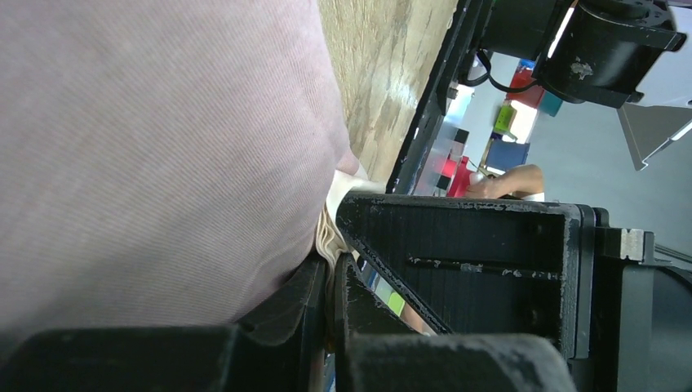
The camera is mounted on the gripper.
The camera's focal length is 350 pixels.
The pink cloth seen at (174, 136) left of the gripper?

yes

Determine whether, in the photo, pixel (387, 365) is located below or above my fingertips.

below

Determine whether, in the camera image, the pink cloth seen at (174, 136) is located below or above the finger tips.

above

